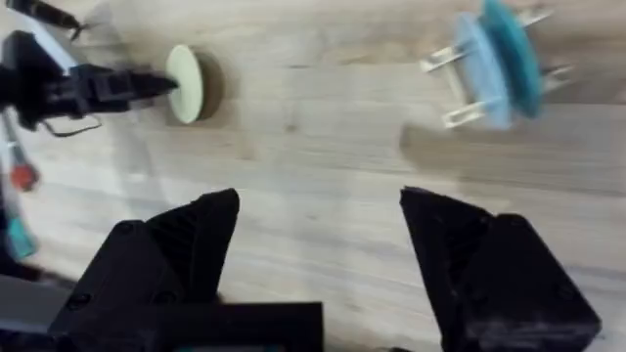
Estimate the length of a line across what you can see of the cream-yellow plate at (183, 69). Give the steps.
Real size ≈ 11.4 cm
Edge pixels: (182, 45), (188, 123)
Apparent size = √((188 − 182)² + (123 − 45)²) = 78 px
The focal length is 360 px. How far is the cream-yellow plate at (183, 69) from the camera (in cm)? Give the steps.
Depth = focal length × real size ÷ apparent size = 360 × 11.4 ÷ 78 = 52.6 cm
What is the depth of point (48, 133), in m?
0.746
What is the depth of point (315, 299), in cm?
53.8
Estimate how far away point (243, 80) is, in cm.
52.1
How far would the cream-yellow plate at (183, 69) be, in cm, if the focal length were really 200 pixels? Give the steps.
Depth = focal length × real size ÷ apparent size = 200 × 11.4 ÷ 78 = 29.2 cm
